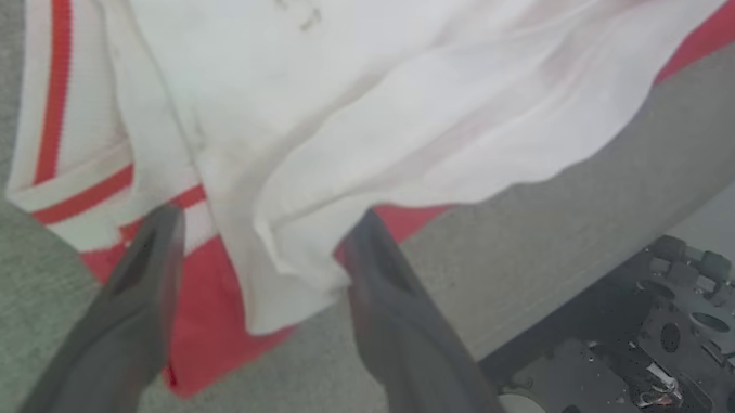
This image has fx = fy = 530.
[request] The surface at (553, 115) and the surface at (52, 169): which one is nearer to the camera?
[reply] the surface at (52, 169)
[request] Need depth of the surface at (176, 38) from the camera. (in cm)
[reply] 10.1 centimetres
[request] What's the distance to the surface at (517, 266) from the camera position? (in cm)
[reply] 16.8 centimetres
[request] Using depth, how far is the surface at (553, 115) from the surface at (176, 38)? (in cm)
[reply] 9.2 centimetres
